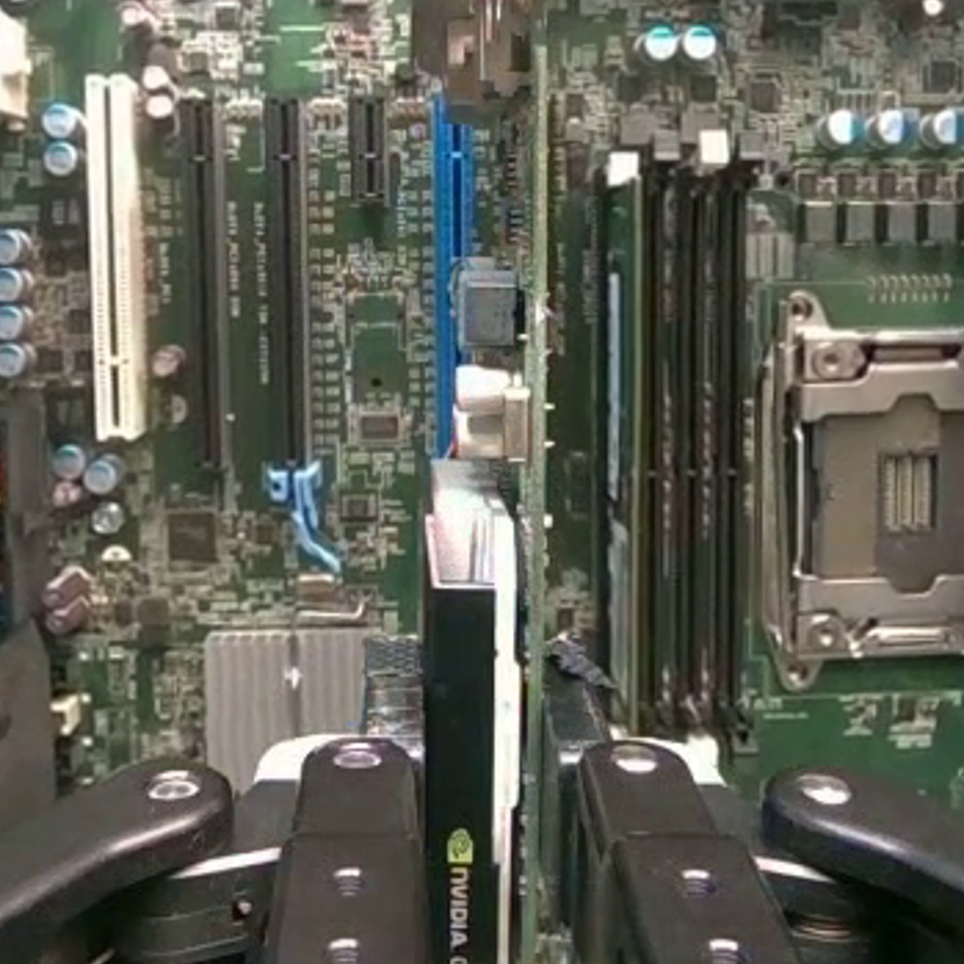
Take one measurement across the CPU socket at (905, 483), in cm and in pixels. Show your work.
Physical size: about 8.4 cm
Endpoints: (904, 331), (908, 657)
Apparent size = sqrt((908 - 904)^2 + (657 - 331)^2) = 326 px
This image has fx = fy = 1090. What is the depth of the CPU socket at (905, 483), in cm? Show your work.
Depth = focal length * physical size / apparent size = 1090 * 8.4 / 326 = 28.1 cm
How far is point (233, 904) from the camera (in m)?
0.09
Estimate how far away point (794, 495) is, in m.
0.27
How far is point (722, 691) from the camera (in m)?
0.28
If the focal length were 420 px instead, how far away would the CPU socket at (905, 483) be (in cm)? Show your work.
Depth = focal length * physical size / apparent size = 420 * 8.4 / 326 = 10.8 cm
